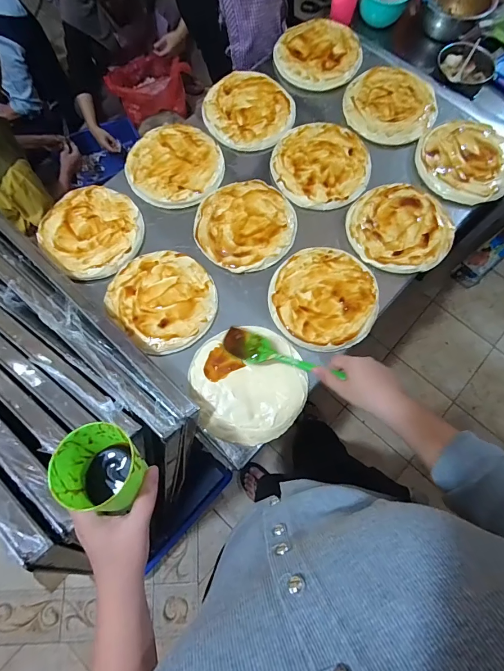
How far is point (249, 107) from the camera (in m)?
0.782
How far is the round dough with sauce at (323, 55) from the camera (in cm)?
82.8
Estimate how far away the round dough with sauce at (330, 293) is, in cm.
65.6
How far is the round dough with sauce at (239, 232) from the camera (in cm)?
70.2
